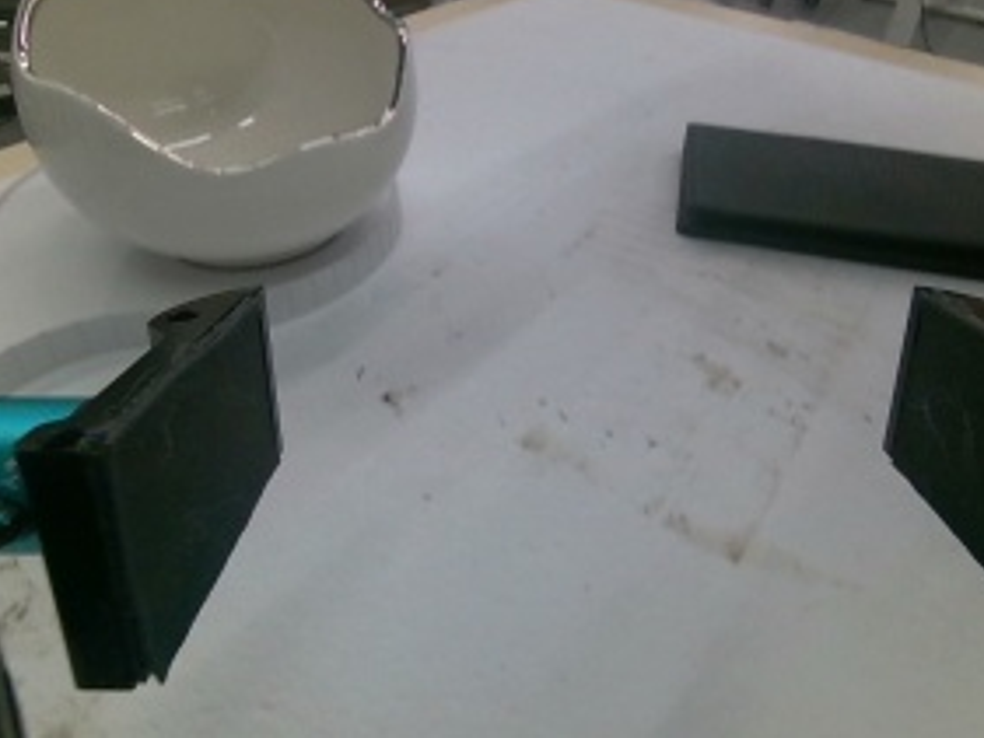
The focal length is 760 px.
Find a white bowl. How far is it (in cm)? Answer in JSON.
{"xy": [211, 50], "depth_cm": 30.9}
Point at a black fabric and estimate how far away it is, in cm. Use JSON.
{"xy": [943, 215], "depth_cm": 34.4}
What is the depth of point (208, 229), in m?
0.251
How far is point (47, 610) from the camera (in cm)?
19.0
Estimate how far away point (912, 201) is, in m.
0.352
